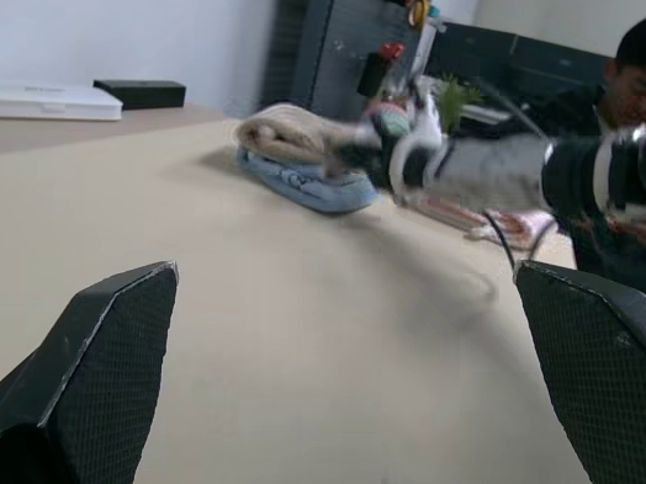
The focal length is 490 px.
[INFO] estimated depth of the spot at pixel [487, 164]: 41.2 centimeters
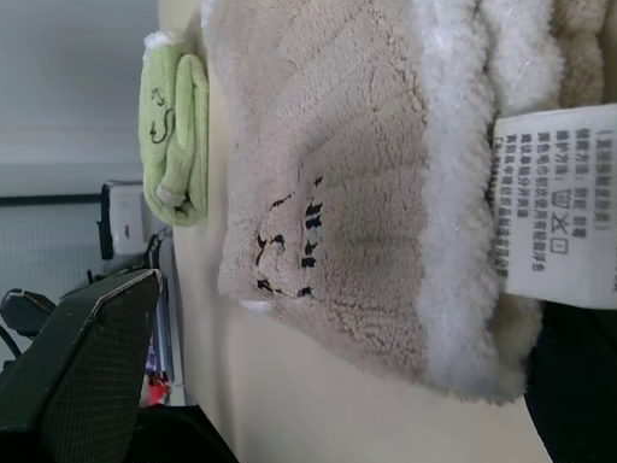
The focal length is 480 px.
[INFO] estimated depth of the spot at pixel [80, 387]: 6.1 centimeters
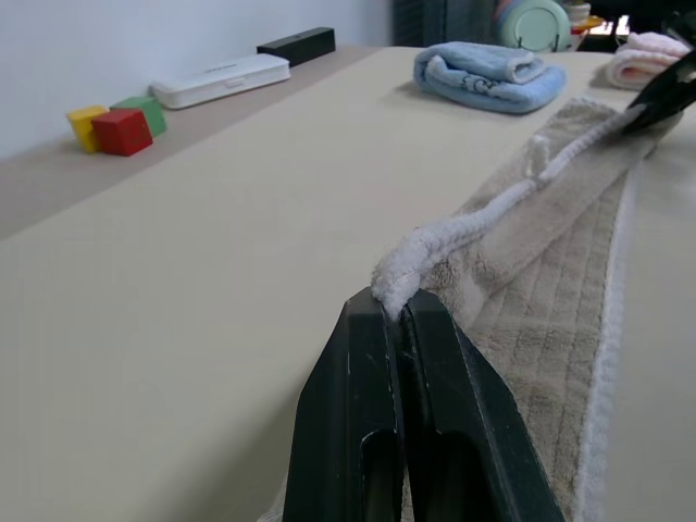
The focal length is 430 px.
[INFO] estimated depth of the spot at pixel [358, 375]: 6.3 centimeters
